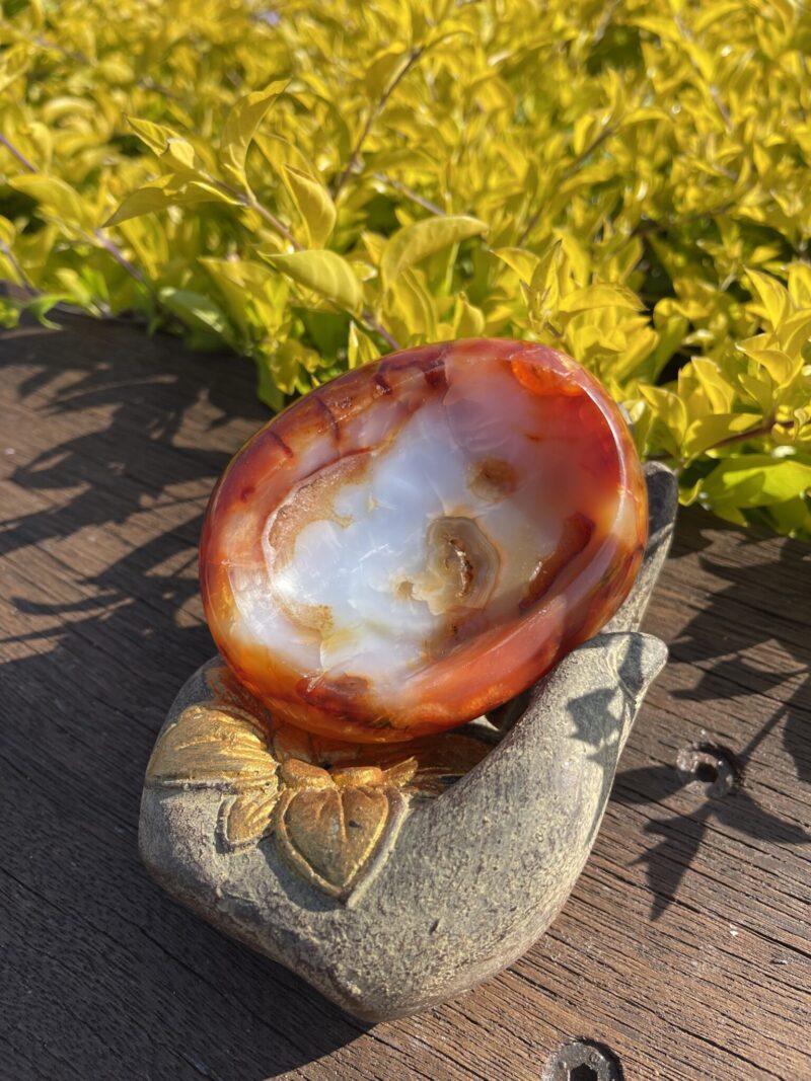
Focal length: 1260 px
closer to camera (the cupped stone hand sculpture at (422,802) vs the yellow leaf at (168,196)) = cupped stone hand sculpture
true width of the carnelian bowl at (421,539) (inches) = 3.6
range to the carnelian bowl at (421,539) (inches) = 13.0
